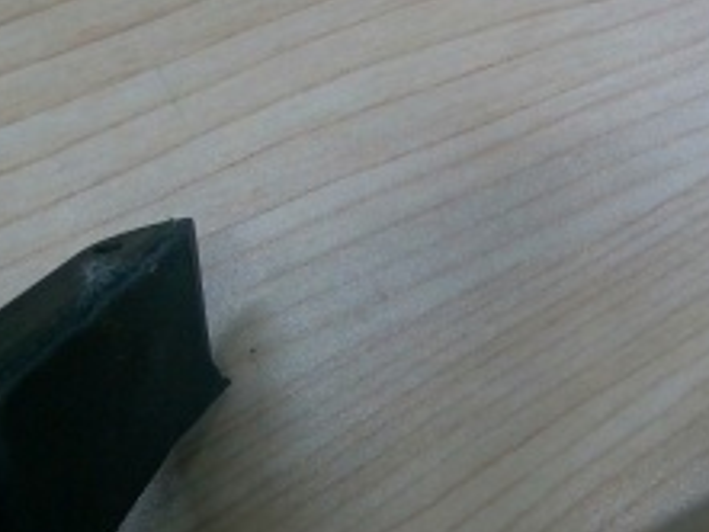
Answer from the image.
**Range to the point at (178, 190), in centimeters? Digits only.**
11.2

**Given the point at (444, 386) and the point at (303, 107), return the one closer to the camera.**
point at (444, 386)

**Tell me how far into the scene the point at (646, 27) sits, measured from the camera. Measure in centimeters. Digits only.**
11.2

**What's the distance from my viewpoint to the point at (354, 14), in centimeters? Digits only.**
12.2

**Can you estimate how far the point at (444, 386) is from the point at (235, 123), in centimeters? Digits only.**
5.5

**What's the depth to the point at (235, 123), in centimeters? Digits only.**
11.6

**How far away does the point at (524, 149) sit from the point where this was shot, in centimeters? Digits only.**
10.7

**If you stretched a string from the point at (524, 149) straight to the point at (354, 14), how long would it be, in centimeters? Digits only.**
4.0

